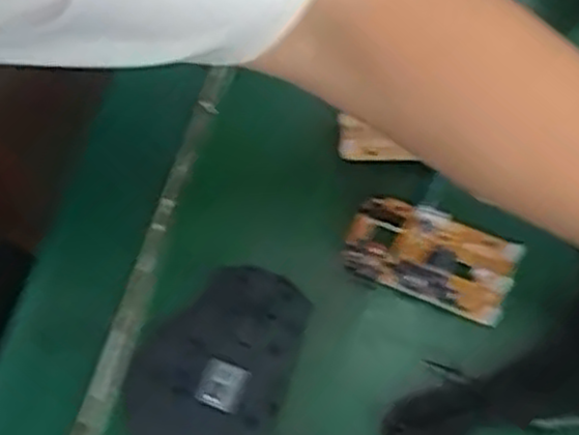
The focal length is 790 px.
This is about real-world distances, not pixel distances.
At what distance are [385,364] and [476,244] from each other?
7.5 centimetres

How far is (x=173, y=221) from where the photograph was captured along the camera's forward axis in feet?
1.36

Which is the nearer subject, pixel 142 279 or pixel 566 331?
pixel 566 331

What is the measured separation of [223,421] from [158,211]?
11.5 cm

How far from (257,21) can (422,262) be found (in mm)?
168

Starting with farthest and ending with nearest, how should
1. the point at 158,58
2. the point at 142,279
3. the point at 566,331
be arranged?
1. the point at 142,279
2. the point at 566,331
3. the point at 158,58

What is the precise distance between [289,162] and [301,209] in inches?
1.13

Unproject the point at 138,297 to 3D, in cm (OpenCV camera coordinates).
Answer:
(-7.7, 4.1, 40.0)

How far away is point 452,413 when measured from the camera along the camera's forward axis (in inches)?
14.51

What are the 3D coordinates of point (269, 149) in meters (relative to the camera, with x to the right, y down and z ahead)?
(-0.011, -0.037, 0.430)

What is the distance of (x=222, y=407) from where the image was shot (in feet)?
1.21

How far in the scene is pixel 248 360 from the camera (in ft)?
1.24

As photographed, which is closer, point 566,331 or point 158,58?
point 158,58

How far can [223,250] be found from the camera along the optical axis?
407 mm

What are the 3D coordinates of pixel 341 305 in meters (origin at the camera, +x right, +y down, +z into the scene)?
(0.026, 0.044, 0.395)

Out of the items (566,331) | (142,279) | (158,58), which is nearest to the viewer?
(158,58)

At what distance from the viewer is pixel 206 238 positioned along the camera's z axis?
1.348 ft

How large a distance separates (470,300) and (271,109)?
0.15 metres

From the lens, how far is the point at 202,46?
0.29 meters

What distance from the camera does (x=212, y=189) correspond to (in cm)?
42.4

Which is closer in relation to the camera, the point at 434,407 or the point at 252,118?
the point at 434,407

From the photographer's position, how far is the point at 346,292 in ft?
1.30

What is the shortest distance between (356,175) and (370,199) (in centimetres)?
1.6
